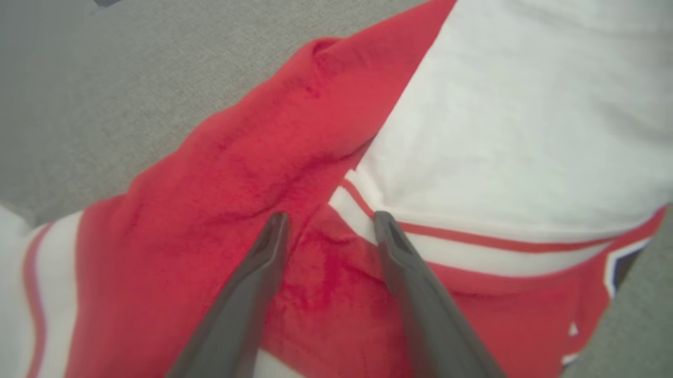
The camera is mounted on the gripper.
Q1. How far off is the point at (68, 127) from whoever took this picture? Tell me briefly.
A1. I'd say 11.0 cm.

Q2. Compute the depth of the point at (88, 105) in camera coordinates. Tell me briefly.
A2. About 11.4 cm.

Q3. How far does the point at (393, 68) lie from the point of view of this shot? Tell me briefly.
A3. Its depth is about 13.3 cm.

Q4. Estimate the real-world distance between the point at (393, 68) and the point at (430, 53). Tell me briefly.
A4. Around 2.3 cm.

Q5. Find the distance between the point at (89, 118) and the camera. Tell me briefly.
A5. Maybe 11.2 cm.

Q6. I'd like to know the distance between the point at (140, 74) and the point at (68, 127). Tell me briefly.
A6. 4.0 cm

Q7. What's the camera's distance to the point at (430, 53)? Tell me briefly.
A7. About 13.5 cm.

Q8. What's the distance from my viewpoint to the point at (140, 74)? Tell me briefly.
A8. 12.2 cm.

